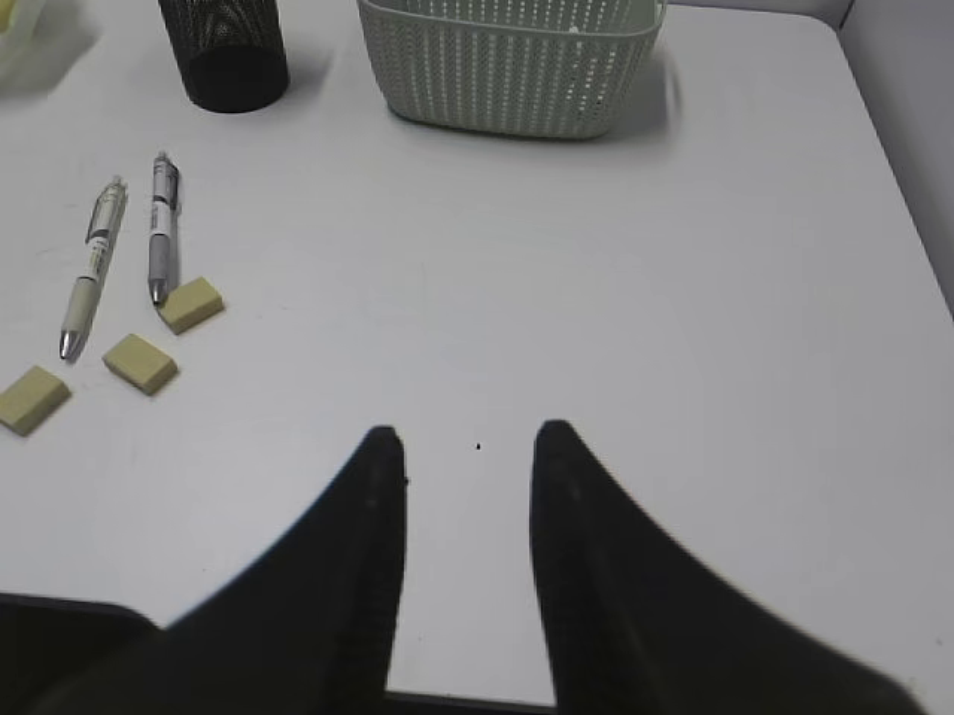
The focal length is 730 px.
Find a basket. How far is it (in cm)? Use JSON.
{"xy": [528, 67], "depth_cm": 46.6}
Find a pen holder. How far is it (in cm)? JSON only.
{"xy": [227, 40], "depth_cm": 48.8}
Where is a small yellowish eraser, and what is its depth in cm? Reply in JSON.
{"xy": [38, 393], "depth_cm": 36.4}
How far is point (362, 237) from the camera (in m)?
0.45
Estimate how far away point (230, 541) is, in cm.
33.3
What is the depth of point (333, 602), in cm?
7.1
